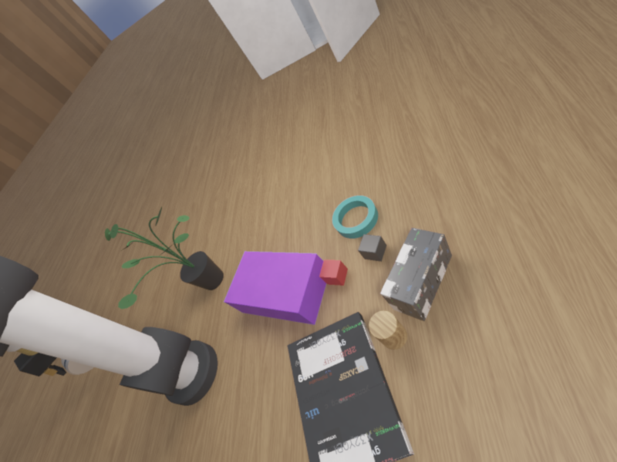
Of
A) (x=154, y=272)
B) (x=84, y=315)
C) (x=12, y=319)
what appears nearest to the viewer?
(x=12, y=319)

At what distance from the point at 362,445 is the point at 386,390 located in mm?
90

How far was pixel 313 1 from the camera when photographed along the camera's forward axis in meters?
1.090

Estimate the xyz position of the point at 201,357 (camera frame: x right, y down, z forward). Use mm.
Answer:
(-241, 286, 762)

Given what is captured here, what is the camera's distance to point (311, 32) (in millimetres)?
1483

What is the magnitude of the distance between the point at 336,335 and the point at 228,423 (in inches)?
11.34

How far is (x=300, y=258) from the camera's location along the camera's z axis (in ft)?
2.394

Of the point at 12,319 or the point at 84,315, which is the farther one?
the point at 84,315

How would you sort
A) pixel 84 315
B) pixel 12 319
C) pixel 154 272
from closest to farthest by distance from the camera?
pixel 12 319 → pixel 84 315 → pixel 154 272

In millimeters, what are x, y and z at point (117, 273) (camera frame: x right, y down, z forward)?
(-679, 152, 1204)

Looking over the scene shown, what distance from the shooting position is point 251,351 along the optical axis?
2.459 ft

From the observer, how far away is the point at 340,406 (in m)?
0.575

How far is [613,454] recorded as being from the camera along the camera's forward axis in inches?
16.22

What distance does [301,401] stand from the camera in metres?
0.612

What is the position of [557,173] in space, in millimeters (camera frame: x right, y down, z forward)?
(464, -107, 632)

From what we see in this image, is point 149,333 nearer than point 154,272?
Yes

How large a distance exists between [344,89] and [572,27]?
0.605 metres

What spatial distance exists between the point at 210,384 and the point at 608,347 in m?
0.710

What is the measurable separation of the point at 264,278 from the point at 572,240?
57.2 centimetres

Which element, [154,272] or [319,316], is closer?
[319,316]

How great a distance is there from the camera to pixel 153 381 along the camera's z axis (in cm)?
65.1

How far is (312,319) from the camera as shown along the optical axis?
2.298ft

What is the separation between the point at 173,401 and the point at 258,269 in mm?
336
